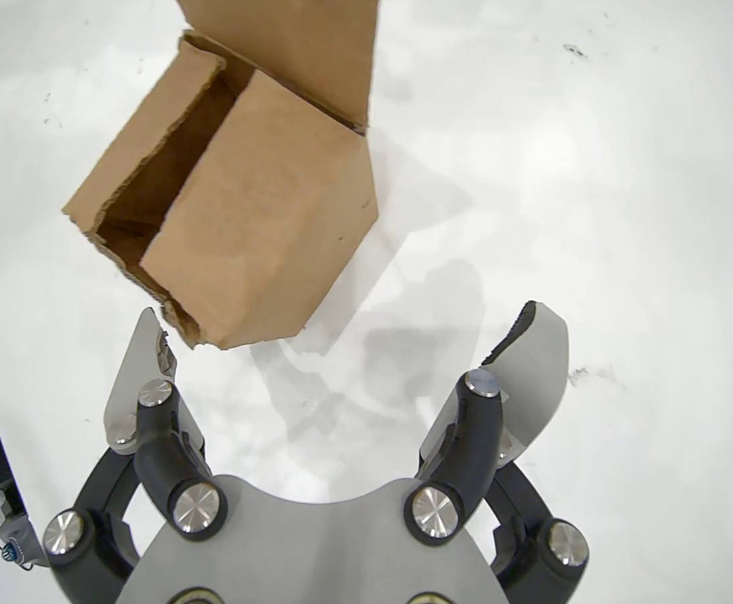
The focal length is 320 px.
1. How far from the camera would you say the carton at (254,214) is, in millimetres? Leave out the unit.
93
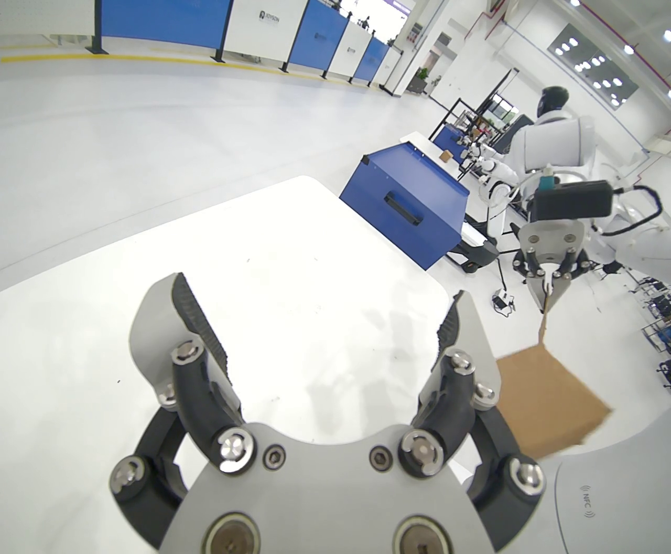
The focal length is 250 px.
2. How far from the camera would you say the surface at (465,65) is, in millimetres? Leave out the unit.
5452
